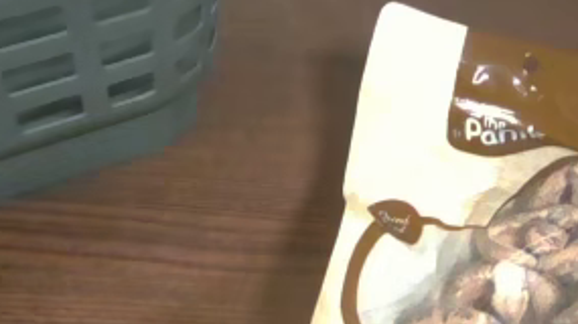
* **farther item, the surface at (108, 15) vs the surface at (485, 69):** The surface at (485, 69)
* **farther item, the surface at (303, 136) vs the surface at (25, 258):** The surface at (303, 136)
* **farther item, the surface at (347, 203) vs the surface at (518, 304):** The surface at (347, 203)
* **the surface at (544, 241) depth:** 25.5 centimetres
* **3D distance between the surface at (544, 241) and the surface at (347, 203):** 7.8 centimetres
